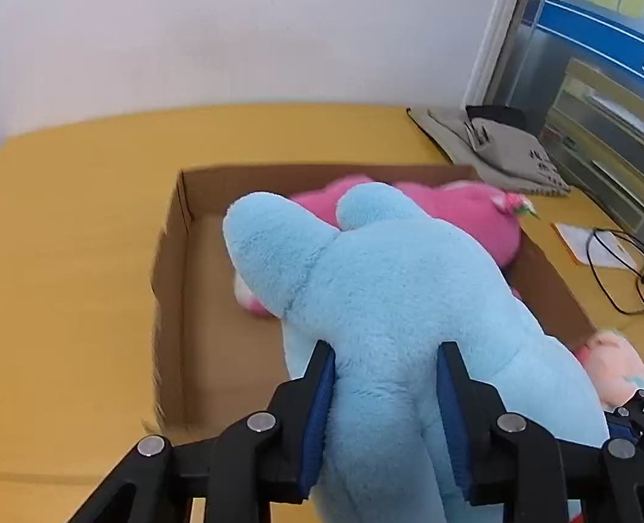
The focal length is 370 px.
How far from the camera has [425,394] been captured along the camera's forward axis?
10.3 cm

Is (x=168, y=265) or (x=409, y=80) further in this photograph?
(x=409, y=80)

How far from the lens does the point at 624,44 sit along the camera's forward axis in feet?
1.802

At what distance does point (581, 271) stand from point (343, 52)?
0.735 m

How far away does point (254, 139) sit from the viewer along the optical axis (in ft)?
2.361

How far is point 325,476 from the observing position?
0.300ft

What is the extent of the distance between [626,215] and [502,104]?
0.529 metres

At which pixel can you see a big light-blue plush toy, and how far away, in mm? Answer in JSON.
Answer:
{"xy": [403, 294], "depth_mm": 115}

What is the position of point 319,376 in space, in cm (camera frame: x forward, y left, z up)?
(10.1, 0.1, -3.2)

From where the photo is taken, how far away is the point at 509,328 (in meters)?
0.111

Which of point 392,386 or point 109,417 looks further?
point 109,417

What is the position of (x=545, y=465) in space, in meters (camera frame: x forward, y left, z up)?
(0.056, -0.042, -0.041)

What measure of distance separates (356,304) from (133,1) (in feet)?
2.814

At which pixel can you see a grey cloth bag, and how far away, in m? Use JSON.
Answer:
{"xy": [506, 147], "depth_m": 0.742}

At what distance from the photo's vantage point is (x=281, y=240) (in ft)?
0.448

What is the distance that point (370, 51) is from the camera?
2.744 ft

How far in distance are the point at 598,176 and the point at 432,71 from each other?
21.15 inches

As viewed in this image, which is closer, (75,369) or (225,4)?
(75,369)

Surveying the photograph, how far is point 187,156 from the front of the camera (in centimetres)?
64.7
